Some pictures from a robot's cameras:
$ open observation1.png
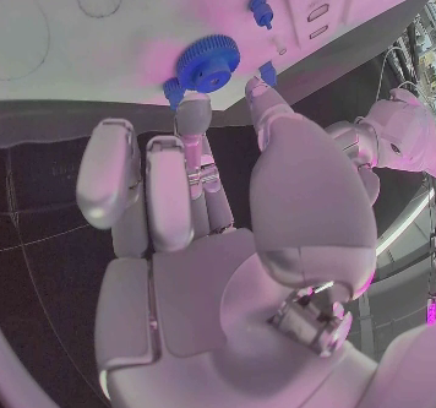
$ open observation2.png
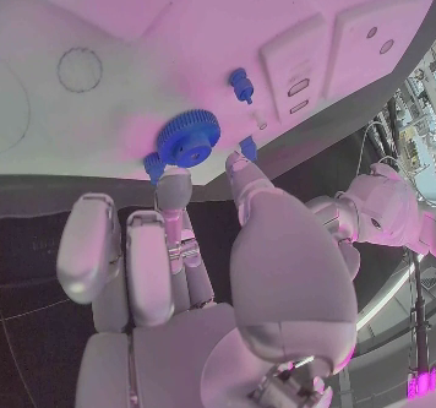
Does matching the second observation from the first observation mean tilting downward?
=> No
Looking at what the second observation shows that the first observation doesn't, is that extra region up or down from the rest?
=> Up
